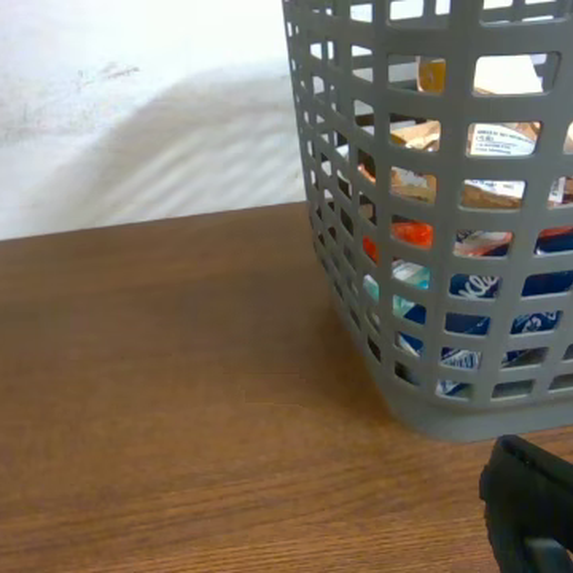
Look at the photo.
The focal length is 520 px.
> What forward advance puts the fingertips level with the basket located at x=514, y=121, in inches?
It's 4.6 in.
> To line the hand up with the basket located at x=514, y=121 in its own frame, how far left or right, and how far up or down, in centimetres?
It's 10.2 cm right and 4.6 cm up.
